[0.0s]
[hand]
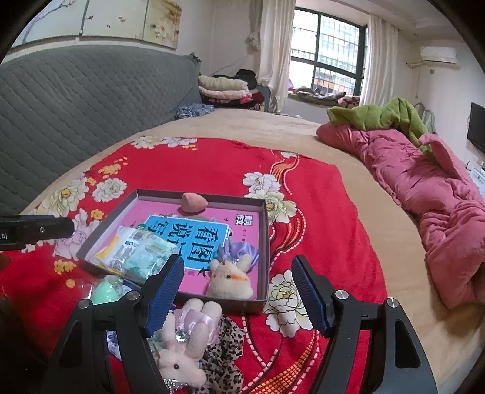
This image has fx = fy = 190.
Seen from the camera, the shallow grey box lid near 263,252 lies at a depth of two hundred eighty-four millimetres.
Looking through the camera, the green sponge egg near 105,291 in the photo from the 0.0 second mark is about one hundred sixty millimetres away.
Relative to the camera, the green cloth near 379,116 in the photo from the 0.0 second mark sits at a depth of six hundred ninety-six millimetres.
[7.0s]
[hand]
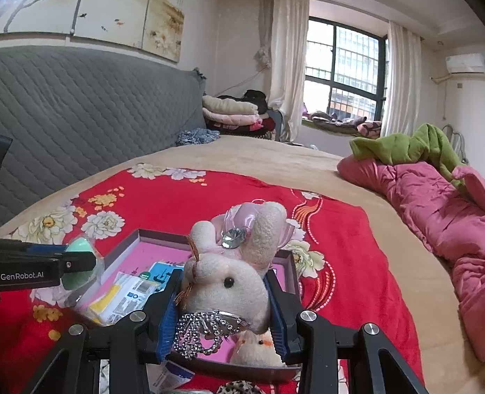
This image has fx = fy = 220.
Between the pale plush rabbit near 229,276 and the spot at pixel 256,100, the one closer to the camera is the pale plush rabbit near 229,276.
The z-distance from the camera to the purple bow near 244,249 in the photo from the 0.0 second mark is two hundred fifty-three millimetres.
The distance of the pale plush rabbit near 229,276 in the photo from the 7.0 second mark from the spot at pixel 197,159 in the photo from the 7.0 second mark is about nine hundred thirty-seven millimetres.
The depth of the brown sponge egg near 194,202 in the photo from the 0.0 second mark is three hundred fifty-six millimetres.
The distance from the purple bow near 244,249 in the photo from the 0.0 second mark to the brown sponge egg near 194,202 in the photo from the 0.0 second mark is one hundred fifty-five millimetres.
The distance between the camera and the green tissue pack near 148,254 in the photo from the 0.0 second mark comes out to two hundred thirty-five millimetres.
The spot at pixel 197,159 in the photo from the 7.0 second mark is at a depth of nine hundred eighty-two millimetres.
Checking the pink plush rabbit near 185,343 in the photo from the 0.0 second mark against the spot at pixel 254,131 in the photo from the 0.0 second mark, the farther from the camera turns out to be the spot at pixel 254,131 in the photo from the 0.0 second mark.
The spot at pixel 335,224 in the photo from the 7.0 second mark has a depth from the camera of five hundred twenty-six millimetres.
